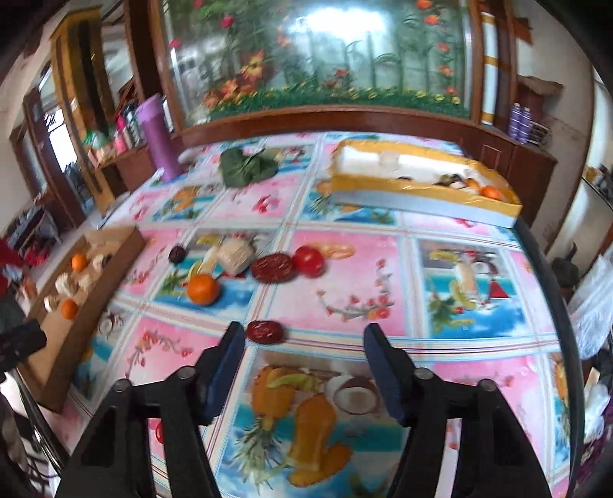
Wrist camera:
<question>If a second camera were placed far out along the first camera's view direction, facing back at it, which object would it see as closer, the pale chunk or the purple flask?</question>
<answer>the purple flask</answer>
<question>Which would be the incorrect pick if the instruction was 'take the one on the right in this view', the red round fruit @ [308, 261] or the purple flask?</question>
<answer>the purple flask</answer>
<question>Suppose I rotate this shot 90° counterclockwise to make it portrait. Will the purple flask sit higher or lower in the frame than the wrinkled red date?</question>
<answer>lower</answer>
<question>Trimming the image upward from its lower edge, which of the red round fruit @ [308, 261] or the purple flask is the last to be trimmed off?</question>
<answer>the purple flask</answer>
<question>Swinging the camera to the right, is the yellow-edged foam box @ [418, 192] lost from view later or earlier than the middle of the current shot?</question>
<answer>later</answer>
